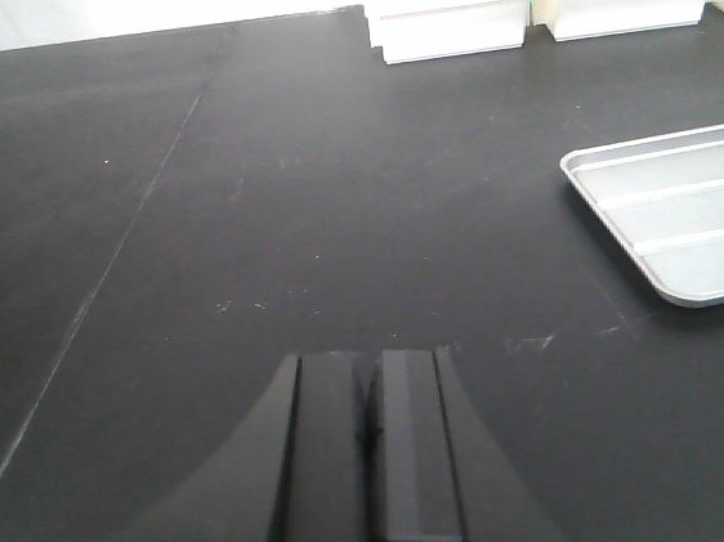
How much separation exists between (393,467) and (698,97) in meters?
0.470

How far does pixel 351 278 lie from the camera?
34.6 cm

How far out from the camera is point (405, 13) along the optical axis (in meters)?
0.545

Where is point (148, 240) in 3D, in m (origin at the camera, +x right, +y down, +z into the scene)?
(-0.136, -0.020, 0.405)

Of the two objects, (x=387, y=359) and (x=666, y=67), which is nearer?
(x=387, y=359)

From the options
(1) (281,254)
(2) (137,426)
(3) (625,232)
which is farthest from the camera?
(1) (281,254)

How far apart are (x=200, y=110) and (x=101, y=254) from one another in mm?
217

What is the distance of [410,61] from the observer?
593 millimetres

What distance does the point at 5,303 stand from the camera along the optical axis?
37.5 centimetres

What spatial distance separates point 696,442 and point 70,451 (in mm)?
257

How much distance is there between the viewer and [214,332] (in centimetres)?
32.7

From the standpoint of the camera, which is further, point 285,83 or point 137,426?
point 285,83

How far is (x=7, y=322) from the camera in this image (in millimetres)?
359

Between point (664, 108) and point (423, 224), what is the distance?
21.3 cm

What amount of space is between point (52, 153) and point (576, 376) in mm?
465

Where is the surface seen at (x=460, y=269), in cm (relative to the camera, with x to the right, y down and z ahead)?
(5.3, -0.1, 34.1)

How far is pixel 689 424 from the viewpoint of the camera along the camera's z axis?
0.254 metres

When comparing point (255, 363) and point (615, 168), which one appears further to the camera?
point (615, 168)

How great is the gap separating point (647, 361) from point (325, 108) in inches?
13.51

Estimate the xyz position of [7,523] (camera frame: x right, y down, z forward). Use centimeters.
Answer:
(-14.1, 10.0, 26.0)

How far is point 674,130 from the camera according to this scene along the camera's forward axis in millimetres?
425

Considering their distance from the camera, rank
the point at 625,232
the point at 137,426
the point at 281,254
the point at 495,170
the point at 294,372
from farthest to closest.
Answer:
the point at 495,170
the point at 281,254
the point at 625,232
the point at 137,426
the point at 294,372

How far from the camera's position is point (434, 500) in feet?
0.262
